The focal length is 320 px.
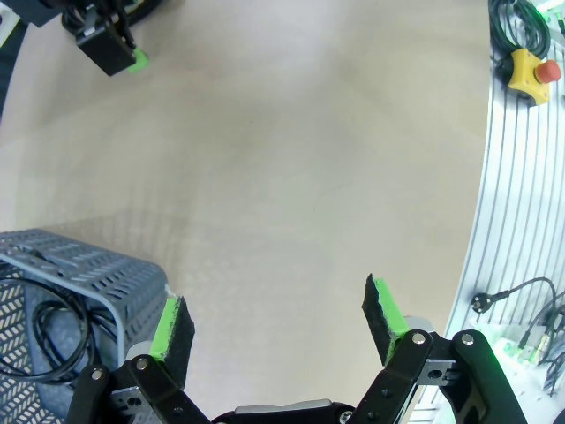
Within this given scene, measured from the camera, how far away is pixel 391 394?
0.070 meters

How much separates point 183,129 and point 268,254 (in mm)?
150

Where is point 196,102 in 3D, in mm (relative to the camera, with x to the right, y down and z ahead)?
(-87, -114, 295)

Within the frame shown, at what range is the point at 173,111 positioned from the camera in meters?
0.296

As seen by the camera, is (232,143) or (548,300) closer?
(232,143)

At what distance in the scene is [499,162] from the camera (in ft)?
1.471

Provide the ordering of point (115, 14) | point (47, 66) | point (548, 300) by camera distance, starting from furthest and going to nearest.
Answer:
point (548, 300), point (47, 66), point (115, 14)

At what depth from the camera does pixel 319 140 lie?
0.988ft

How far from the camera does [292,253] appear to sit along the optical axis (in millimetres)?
311

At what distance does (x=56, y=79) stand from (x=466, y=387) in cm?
44.4

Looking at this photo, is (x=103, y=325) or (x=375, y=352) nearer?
(x=103, y=325)

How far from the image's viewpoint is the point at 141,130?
0.297 metres

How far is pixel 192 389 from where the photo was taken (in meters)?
0.326

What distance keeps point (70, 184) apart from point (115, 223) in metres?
0.075

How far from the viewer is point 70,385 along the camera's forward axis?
1.050ft

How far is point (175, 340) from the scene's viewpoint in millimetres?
105

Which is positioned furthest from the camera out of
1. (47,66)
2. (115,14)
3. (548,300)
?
(548,300)

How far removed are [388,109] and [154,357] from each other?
0.297 metres

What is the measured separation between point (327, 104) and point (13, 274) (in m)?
0.413

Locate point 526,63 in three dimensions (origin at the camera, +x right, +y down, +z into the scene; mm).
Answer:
(404, -256, 378)

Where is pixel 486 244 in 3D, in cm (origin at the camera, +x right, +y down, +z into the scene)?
(33.9, 4.6, 46.2)

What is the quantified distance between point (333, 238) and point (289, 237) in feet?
0.142

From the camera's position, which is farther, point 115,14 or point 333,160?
point 333,160
